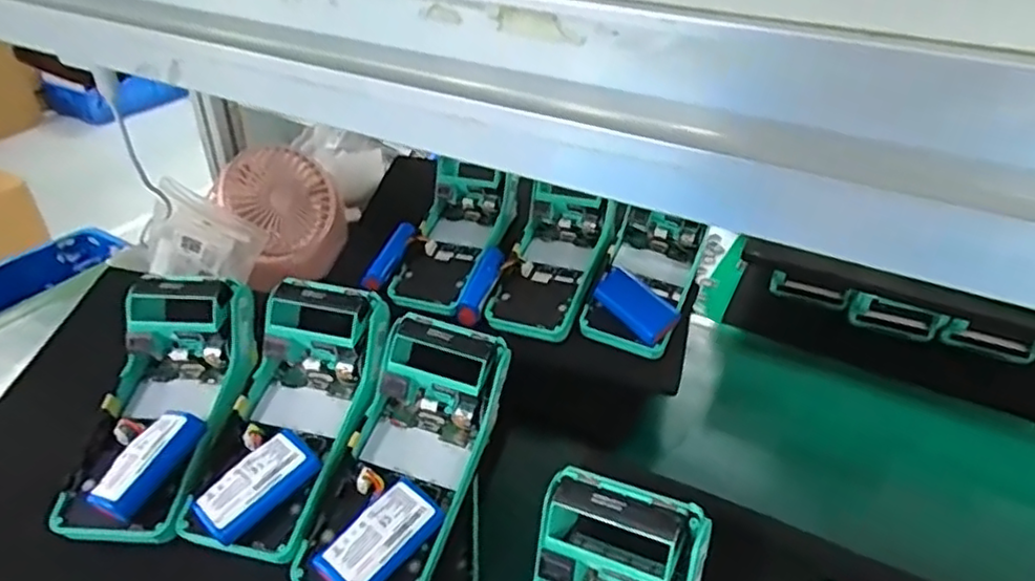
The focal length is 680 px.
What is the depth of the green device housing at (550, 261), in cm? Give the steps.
Endpoints: (579, 191), (525, 337)
Real size ~ 13.9 cm
Size in the image = sqrt((579 - 525)**2 + (337 - 191)**2) = 156 px
Depth = focal length * real size / size in the image = 680 * 13.9 / 156 = 60.6 cm
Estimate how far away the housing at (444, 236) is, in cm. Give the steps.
Endpoints: (484, 167), (427, 313)
Real size ~ 15.1 cm
Size in the image = sqrt((484 - 427)**2 + (313 - 167)**2) = 157 px
Depth = focal length * real size / size in the image = 680 * 15.1 / 157 = 65.4 cm
